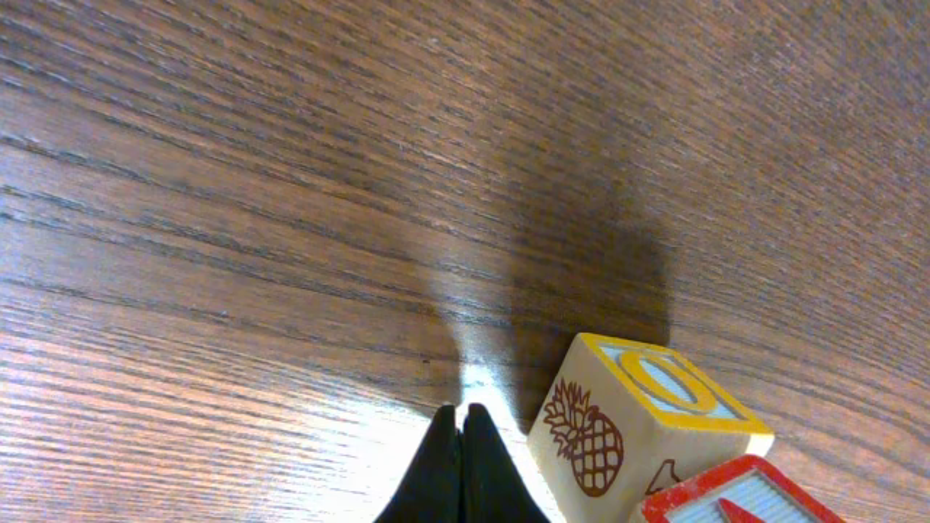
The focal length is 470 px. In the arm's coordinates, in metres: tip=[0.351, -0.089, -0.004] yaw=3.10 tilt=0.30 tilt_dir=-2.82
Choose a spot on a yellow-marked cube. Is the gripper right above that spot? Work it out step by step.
Yellow-marked cube: pixel (641, 423)
Where the gripper would land: (453, 407)
Error right in the picture ≈ 0.027 m
Error up in the picture ≈ 0.011 m (measured parallel to the ground, though from here the point appears below the landing spot)
Picture right, in the arm's axes = (cos(yaw), sin(yaw)) = (cos(3.10), sin(3.10)) = (-0.999, 0.042)
Picture up, in the arm's axes = (-sin(yaw), cos(yaw)) = (-0.042, -0.999)
Move = error right × picture right + error up × picture up = 0.027 × (-0.999, 0.042) + 0.011 × (-0.042, -0.999) = (-0.027, -0.010) m
Target = tip + move = (0.351, -0.089) + (-0.027, -0.010) = (0.324, -0.099) m
Length of the move = √((-0.027)² + (-0.010)²) = 0.029 m
Lined up (within 0.02 m)? 0.029 ≥ 0.02, so no
